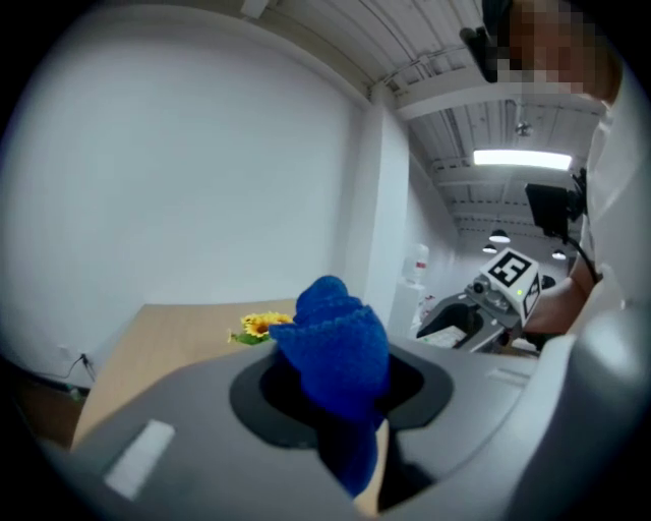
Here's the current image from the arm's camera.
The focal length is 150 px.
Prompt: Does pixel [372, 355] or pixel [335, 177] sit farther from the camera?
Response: pixel [335, 177]

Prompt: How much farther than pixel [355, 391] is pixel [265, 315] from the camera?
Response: 340 mm

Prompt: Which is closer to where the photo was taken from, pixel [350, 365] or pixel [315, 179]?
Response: pixel [350, 365]

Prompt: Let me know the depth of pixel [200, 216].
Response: 590 mm

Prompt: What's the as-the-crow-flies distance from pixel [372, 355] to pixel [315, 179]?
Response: 1074 mm

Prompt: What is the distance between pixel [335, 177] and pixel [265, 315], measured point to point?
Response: 1034 mm

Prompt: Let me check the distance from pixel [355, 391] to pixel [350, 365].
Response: 17 mm

